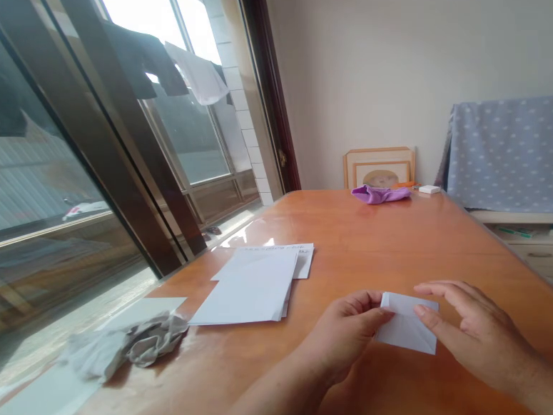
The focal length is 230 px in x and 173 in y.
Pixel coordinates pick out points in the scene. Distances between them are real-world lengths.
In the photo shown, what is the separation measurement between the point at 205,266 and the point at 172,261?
168 millimetres

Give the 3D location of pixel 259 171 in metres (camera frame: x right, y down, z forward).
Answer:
(-0.102, -0.323, 1.620)

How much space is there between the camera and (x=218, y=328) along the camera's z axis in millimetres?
411

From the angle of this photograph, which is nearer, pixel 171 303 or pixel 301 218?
pixel 171 303

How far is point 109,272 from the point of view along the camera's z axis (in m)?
2.40

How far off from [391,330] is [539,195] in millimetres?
1562

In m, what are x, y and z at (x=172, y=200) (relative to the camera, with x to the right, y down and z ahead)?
(-0.291, -0.026, 0.762)

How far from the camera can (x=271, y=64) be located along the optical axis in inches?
47.93

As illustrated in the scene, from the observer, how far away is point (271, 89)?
127.0cm

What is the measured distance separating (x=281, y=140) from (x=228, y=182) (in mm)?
2259

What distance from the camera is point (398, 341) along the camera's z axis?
0.25 meters

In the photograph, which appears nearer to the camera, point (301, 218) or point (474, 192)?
point (301, 218)

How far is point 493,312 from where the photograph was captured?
0.19m

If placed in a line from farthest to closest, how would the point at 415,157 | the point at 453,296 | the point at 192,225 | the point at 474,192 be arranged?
the point at 415,157, the point at 474,192, the point at 192,225, the point at 453,296

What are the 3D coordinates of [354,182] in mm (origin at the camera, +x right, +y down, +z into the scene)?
(553, -245, 1560)

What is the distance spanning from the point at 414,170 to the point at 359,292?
147.2cm

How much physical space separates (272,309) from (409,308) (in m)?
0.23

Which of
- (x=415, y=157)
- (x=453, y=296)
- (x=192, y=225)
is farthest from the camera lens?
(x=415, y=157)

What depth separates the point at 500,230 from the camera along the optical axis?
1127 mm

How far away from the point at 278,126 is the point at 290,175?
38.4cm

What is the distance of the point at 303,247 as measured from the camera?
0.61m

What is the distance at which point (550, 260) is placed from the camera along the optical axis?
94.8 centimetres

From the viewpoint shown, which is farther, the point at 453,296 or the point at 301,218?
the point at 301,218
